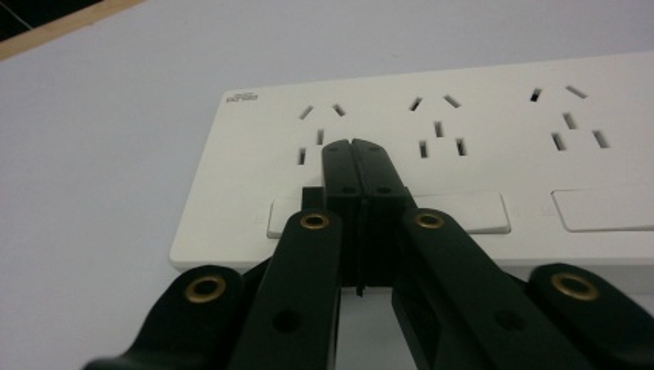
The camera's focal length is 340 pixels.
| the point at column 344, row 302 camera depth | 11.5 centimetres |
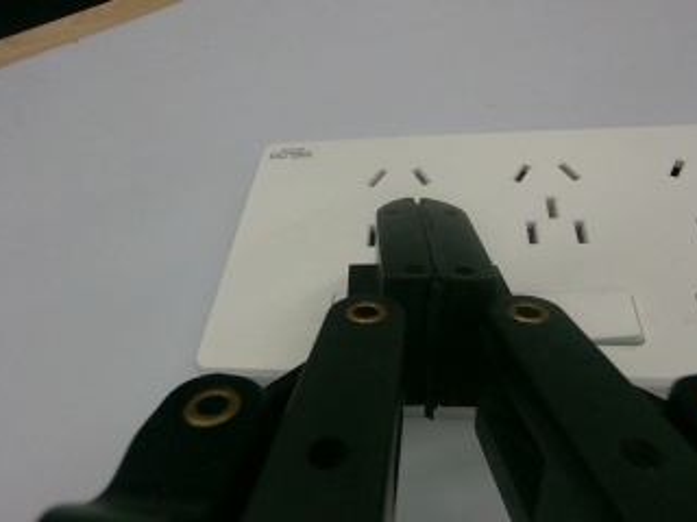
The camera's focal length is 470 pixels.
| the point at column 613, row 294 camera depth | 11.1 centimetres |
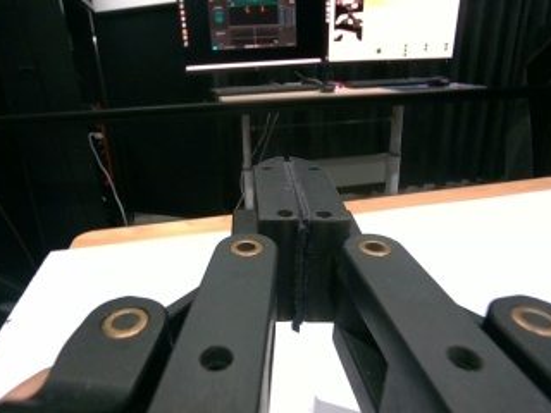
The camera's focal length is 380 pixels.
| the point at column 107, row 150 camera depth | 193.8 centimetres |
